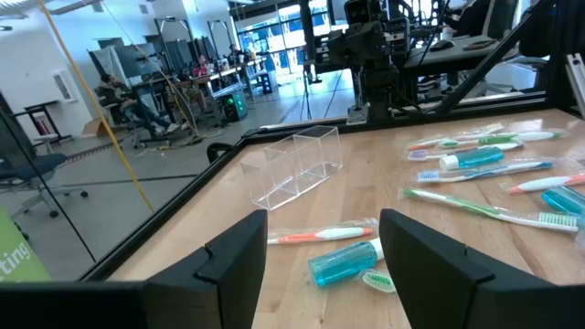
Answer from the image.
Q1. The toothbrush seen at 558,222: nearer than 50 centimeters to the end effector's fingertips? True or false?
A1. True

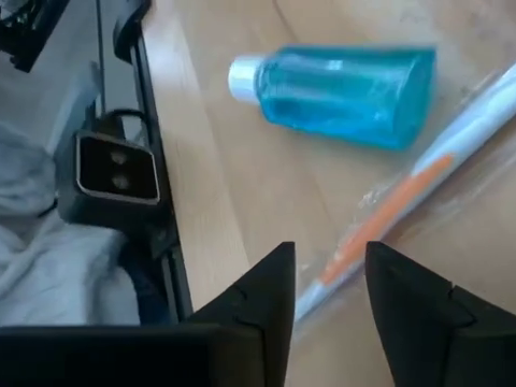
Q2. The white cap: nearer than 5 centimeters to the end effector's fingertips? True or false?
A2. False

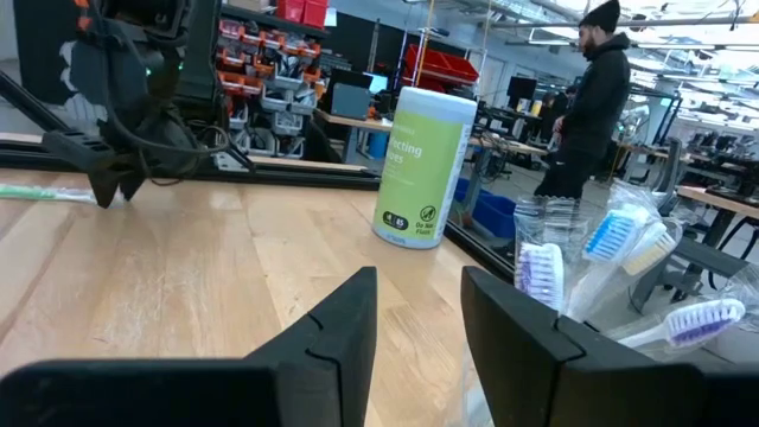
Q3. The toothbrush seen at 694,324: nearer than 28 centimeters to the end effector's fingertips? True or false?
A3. True

